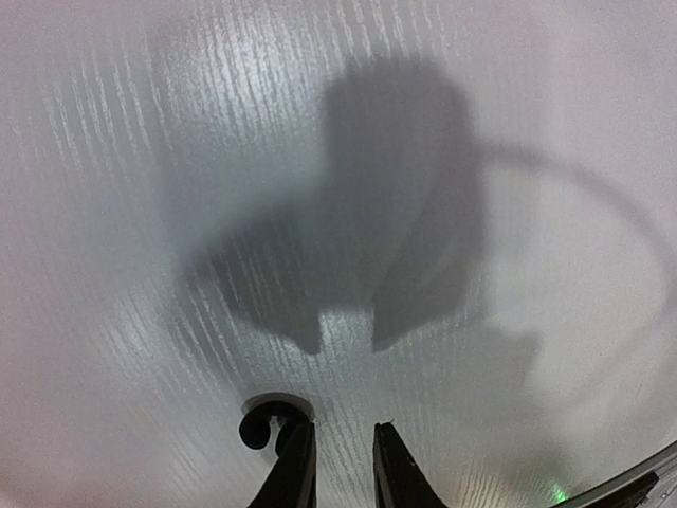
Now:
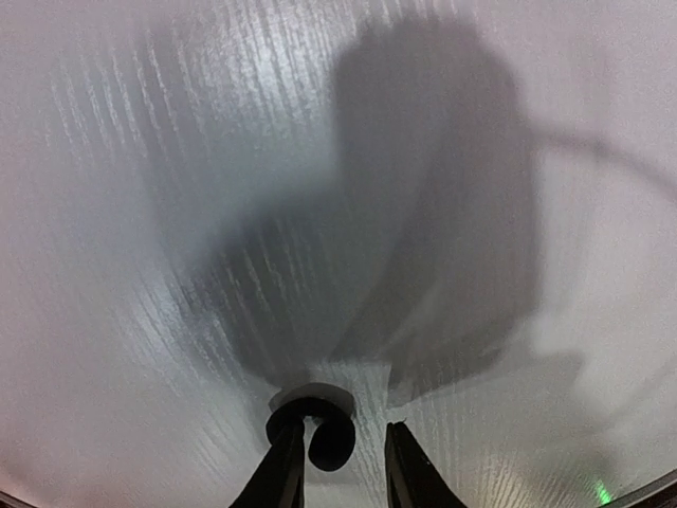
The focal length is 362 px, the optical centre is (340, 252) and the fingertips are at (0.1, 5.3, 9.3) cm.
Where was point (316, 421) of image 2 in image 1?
[280, 422]
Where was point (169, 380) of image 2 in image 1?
[153, 384]
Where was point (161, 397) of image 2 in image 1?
[145, 401]
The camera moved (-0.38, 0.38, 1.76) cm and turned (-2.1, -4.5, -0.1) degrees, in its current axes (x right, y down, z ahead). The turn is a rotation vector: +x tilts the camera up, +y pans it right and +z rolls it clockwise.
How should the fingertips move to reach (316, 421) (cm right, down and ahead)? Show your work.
Match in image 1: (280, 422)
Lens distortion: too large to triangulate
Depth ≈ 10.0 cm
Right of the camera ≈ -0.7 cm
Down from the camera ≈ 5.0 cm
From the fingertips = (right, down, depth) − fingertips = (-0.7, 5.0, 10.0) − (0.1, 5.3, 9.3) = (-0.8, -0.3, 0.7) cm
Between the fingers? maybe
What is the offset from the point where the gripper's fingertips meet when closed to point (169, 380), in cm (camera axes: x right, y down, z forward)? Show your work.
Match in image 1: (153, 384)
Lens distortion: too large to triangulate
Depth ≈ 9.9 cm
Right of the camera ≈ -5.3 cm
Down from the camera ≈ 4.0 cm
From the fingertips = (right, down, depth) − fingertips = (-5.3, 4.0, 9.9) − (0.1, 5.3, 9.3) = (-5.4, -1.3, 0.6) cm
Between the fingers? no
